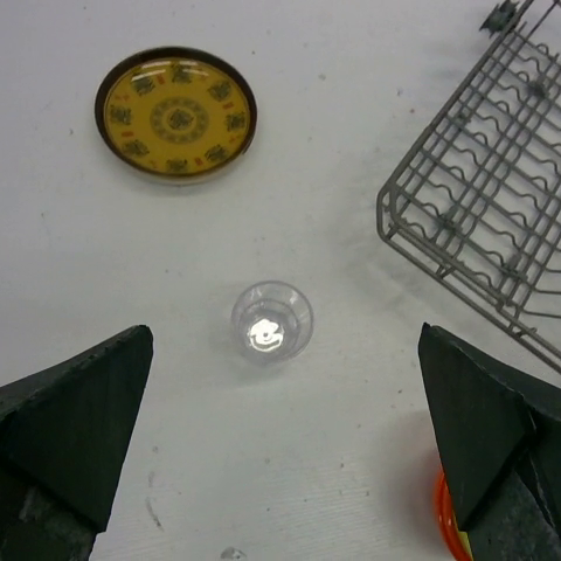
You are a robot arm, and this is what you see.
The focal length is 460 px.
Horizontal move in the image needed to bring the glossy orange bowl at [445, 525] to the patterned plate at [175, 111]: left.
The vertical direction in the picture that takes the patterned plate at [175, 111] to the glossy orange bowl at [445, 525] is down.
